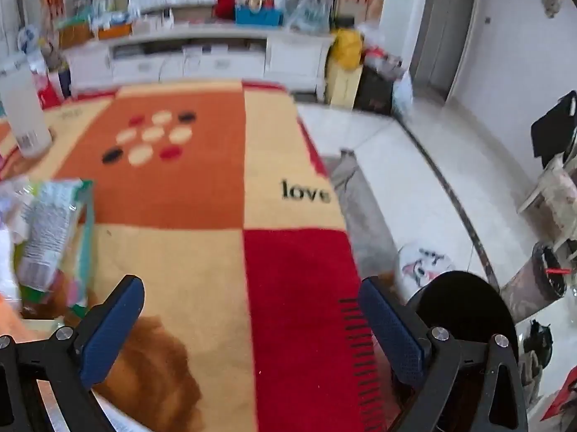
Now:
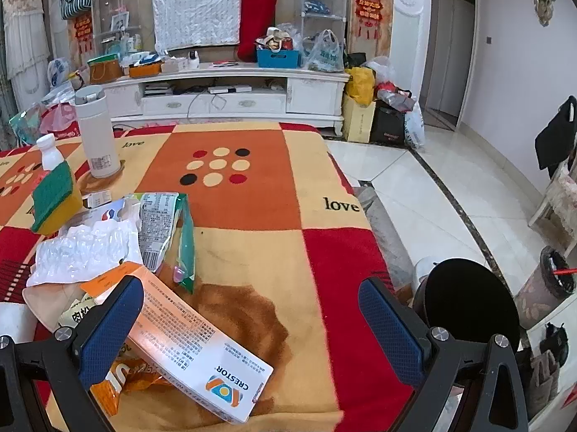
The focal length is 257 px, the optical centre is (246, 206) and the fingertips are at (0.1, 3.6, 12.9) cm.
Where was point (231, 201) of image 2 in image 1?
[156, 185]
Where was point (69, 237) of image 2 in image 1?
out of view
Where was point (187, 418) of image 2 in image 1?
out of view
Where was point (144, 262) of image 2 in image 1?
[27, 282]
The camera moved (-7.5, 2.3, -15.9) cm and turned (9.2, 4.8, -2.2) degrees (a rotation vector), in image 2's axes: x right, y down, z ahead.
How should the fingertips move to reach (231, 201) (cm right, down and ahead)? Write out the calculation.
Match in image 1: (156, 185)
Lens distortion: small
Without the rotation = (156, 185) rotated by (-9.2, -4.8, 2.2) degrees = (131, 222)
Disparity in x = 131 - 231 = -100 px
Pixels from centre = 131 - 246 = -115 px
Depth = (focal length × move right - pixels from centre × move ahead) / disparity = (257 × (-7.5) - (-115) × (-15.9)) / (-100) = (-1927.5 - 1828.5) / (-100) = -3756 / (-100) = 37.6 cm
Right of the camera = (x - centre x) × depth / focal length = (231 - 246) × 37.6 / 257 = -2.2 cm
Down from the camera = (y - centre y) × depth / focal length = (201 - 206) × 37.6 / 257 = -0.7 cm
From the fingertips = (right, down, depth) - fingertips = (-2.2, -0.7, 37.6) - (0.1, 3.6, 12.9) = (-2.3, -4.3, 24.7) cm
If I closed now, would that point be between the fingertips? no
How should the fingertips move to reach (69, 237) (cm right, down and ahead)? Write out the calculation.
Match in image 1: out of view, so can't triangulate
Estimated depth ≈ 20.9 cm
Right of the camera ≈ -17.5 cm
Down from the camera ≈ 3.1 cm
From the fingertips = (right, down, depth) - fingertips = (-17.5, 3.1, 20.9) - (0.1, 3.6, 12.9) = (-17.6, -0.5, 8.0) cm
If I closed now, would that point be between the fingertips? no
